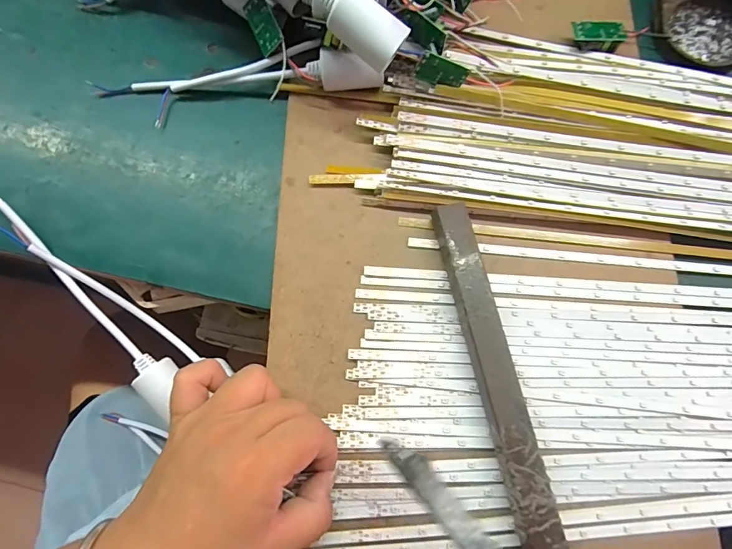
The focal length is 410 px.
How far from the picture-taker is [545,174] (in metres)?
0.277

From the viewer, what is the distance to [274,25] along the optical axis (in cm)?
28.0

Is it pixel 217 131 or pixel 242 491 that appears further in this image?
pixel 217 131

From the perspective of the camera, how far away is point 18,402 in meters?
1.205

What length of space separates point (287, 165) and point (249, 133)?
4.1 centimetres

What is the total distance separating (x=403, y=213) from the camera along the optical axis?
27.7 cm

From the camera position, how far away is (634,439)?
24.2 centimetres

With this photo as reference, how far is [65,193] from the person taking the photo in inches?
11.28

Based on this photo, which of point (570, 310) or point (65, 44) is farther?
point (65, 44)

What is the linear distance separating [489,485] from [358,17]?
0.279 m

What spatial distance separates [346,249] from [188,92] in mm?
168

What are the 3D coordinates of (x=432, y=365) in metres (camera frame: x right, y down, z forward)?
(0.041, 0.056, 0.252)

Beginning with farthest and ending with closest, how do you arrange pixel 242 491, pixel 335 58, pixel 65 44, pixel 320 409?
1. pixel 65 44
2. pixel 335 58
3. pixel 320 409
4. pixel 242 491

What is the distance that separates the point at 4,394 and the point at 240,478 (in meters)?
1.429

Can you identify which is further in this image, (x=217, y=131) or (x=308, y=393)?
(x=217, y=131)

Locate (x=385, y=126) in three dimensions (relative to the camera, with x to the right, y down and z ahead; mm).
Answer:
(13, -102, 281)

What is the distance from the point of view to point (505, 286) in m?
0.264

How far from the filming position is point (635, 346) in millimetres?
257

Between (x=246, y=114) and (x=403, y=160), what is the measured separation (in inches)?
4.83

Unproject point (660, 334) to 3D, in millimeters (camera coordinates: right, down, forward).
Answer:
(186, 38, 258)

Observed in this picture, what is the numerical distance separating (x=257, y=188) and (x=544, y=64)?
22.6cm

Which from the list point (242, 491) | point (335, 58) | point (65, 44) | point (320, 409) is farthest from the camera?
point (65, 44)

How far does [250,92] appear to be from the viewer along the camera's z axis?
302 mm
